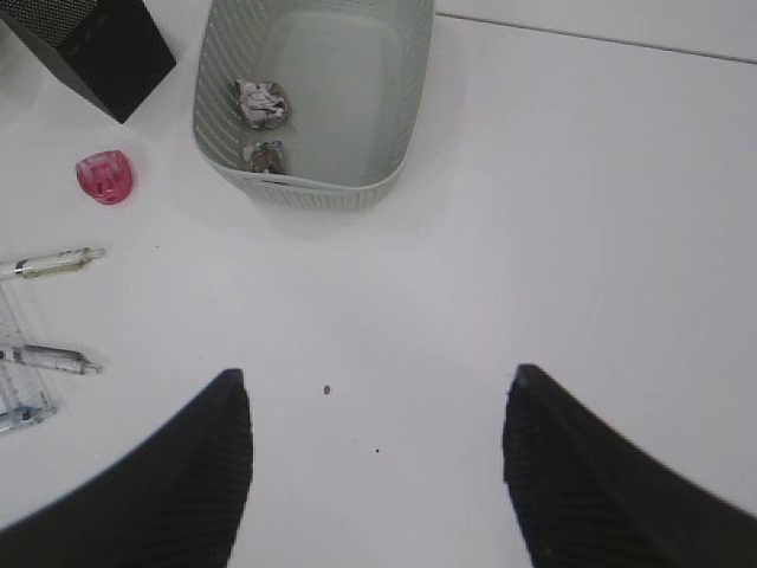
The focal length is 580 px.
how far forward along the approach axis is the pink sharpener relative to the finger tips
roughly 349 mm
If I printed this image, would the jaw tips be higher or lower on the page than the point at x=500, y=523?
higher
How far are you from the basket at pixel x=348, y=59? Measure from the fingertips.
roughly 431 mm
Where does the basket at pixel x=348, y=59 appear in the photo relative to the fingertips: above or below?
above
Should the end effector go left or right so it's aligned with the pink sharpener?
left
